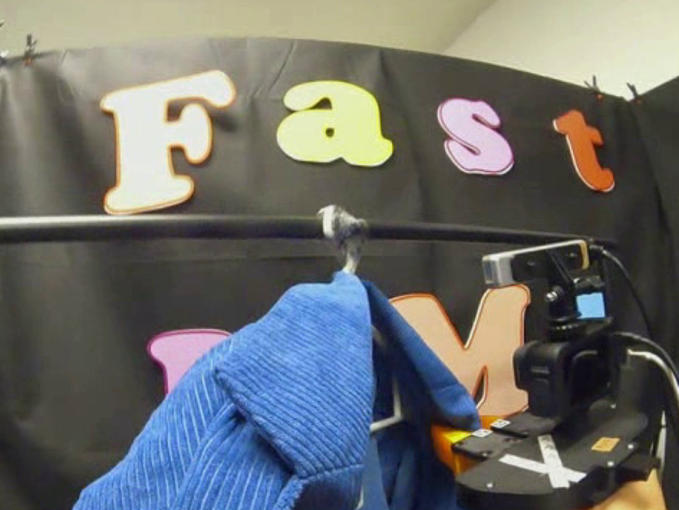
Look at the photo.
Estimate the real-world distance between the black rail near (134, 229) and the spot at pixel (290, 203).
I get 0.534 m.
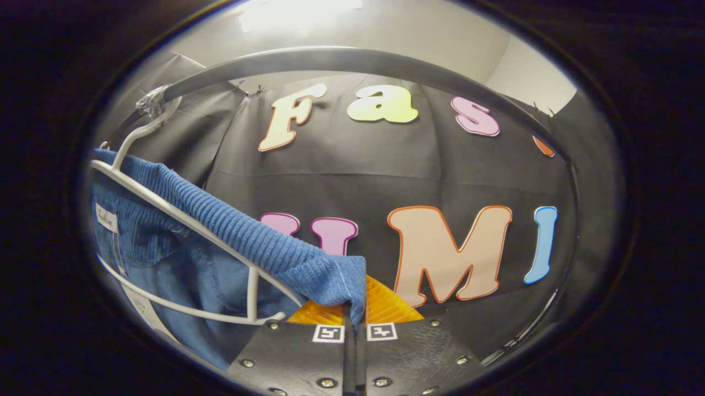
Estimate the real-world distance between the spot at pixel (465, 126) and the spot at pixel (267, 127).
I get 0.738 m.
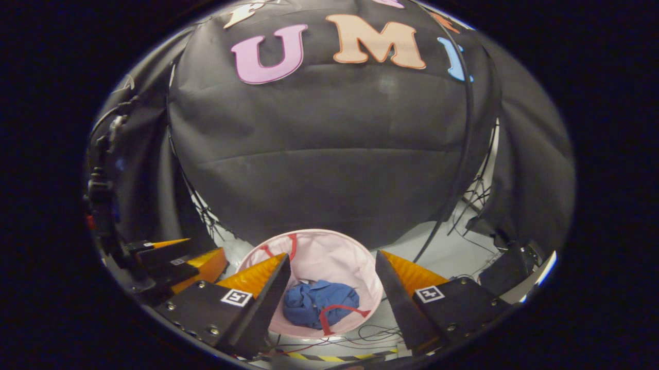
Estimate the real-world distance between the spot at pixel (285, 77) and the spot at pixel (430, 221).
I get 1.451 m.
